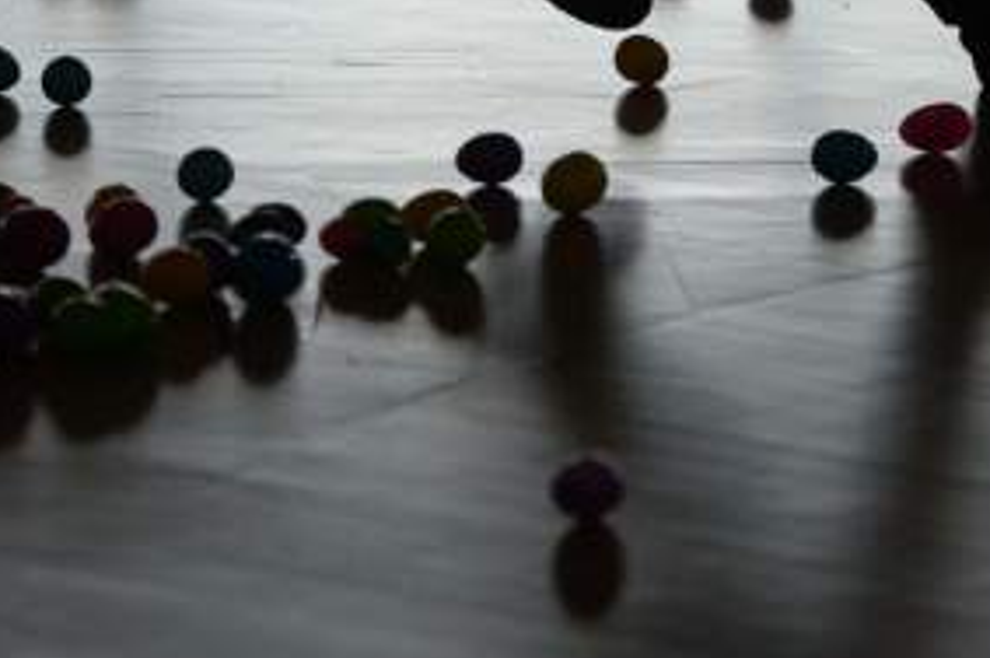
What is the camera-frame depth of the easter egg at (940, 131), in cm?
326.2
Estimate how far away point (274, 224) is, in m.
2.947
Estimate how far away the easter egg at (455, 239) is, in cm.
294.5
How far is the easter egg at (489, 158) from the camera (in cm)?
315.6
